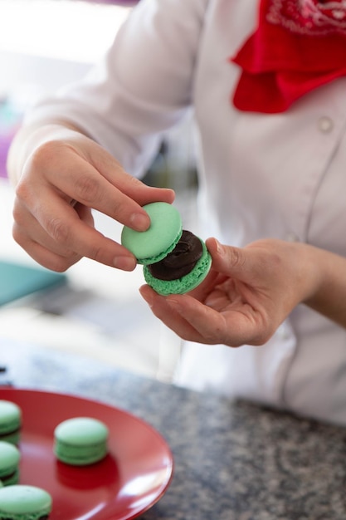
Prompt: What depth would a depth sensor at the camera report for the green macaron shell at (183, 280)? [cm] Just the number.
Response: 76.4

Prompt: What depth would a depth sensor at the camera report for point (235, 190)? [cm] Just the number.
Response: 96.6

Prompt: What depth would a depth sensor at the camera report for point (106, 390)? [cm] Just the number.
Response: 97.2

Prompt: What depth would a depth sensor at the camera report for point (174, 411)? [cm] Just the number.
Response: 94.1

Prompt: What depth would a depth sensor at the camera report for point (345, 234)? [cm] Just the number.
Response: 91.9

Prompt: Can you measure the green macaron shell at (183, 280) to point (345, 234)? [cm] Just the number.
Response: 20.9

